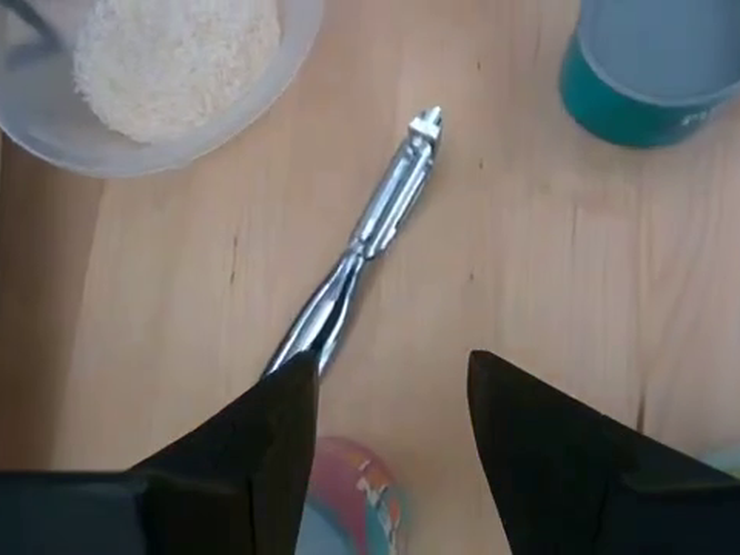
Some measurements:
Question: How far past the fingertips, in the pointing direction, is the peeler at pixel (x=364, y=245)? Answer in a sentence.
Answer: Depth-wise, along the approach, the peeler at pixel (x=364, y=245) lies in front of the fingers by 9.8 centimeters.

